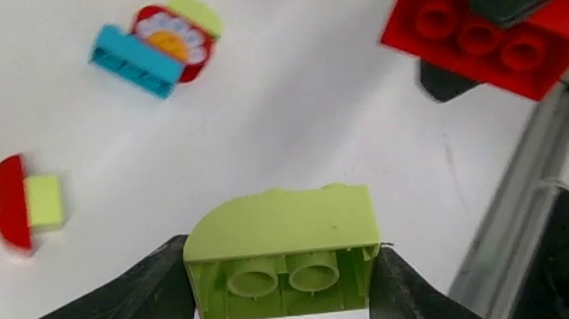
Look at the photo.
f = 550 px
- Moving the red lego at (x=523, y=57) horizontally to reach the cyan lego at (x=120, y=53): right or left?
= left
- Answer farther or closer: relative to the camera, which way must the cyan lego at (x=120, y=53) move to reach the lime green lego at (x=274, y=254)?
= closer
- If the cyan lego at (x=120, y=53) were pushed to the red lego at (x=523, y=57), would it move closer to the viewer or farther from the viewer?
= closer
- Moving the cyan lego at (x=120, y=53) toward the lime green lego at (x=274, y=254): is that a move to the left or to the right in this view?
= right
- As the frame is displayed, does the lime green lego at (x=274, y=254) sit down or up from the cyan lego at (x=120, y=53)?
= down
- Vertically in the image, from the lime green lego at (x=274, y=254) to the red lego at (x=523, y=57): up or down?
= up
